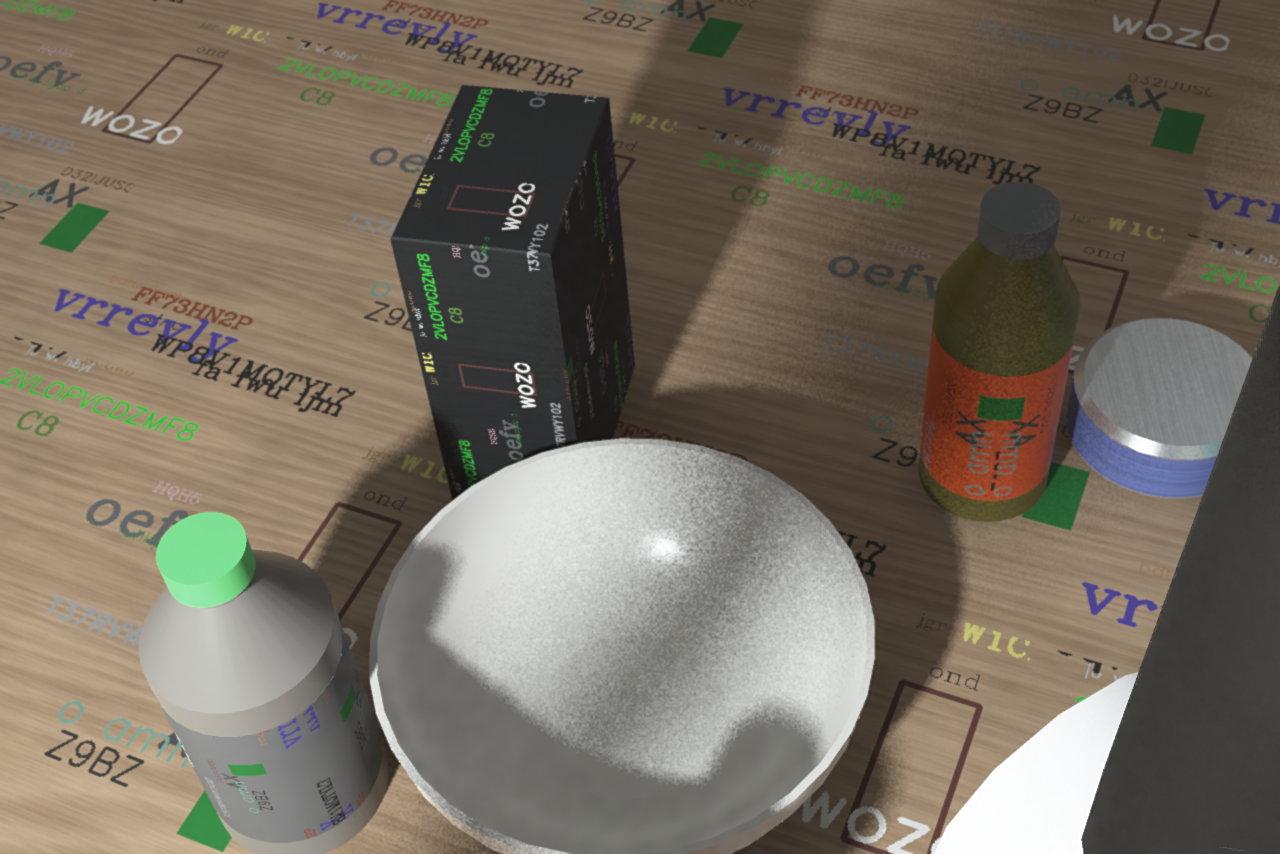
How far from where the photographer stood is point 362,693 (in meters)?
0.630

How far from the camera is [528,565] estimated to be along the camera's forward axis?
0.704m

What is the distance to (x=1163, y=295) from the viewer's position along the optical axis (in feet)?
2.683

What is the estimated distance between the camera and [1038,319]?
64.7 cm

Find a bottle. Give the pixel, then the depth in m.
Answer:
[262, 690], 0.565 m

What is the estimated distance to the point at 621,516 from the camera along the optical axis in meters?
0.709

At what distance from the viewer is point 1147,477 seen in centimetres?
72.4

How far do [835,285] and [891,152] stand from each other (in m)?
0.108

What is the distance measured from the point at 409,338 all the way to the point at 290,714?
0.958 ft

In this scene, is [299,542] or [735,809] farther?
[299,542]

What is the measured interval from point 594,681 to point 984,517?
0.188 meters

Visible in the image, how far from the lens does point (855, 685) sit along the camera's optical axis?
2.059 ft

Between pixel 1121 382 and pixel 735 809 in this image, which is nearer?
pixel 735 809

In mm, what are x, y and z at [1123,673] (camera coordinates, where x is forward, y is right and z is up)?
(678, 198, -101)

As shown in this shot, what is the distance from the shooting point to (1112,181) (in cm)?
87.5

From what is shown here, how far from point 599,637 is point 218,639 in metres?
0.190

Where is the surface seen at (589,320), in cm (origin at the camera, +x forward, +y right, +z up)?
(70.1, -2.1, 4.5)

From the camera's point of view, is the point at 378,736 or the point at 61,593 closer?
the point at 378,736
